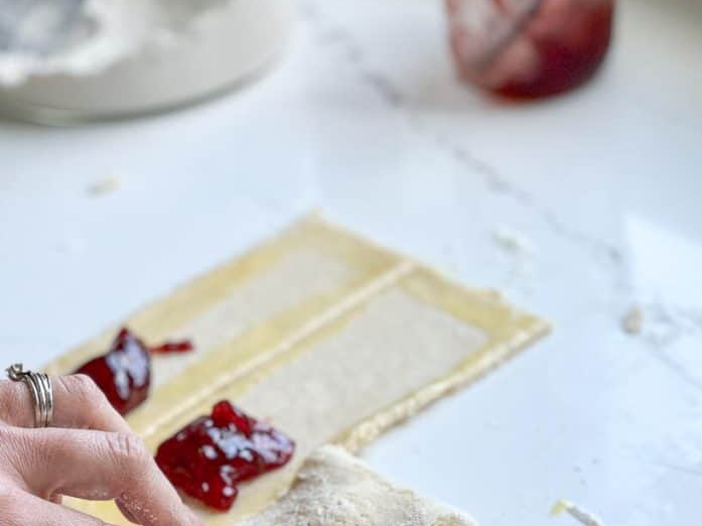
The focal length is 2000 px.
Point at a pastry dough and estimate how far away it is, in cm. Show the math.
Location: (311, 348)
Endpoints: (47, 369), (539, 319)
Size in pixels = sqrt((539 - 47)**2 + (369 - 319)**2) = 495 px
Real size ~ 17.6 cm
Depth = focal length * real size / size in pixels = 2000 * 17.6 / 495 = 71.1 cm
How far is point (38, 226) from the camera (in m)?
0.805
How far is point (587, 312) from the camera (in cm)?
71.9
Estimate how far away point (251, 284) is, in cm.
75.0
